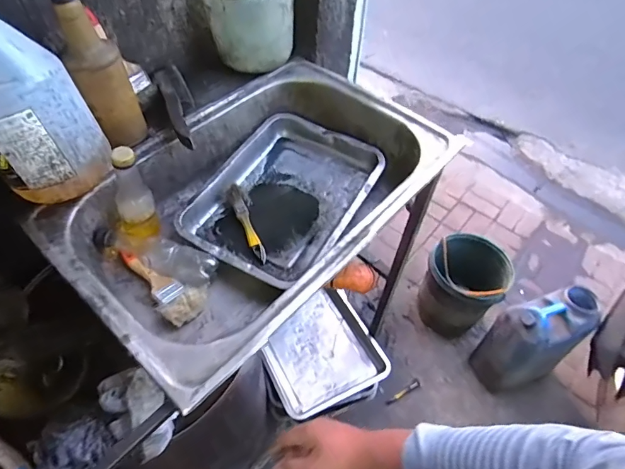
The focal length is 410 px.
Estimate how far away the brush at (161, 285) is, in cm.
65.1
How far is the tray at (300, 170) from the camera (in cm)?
76.7
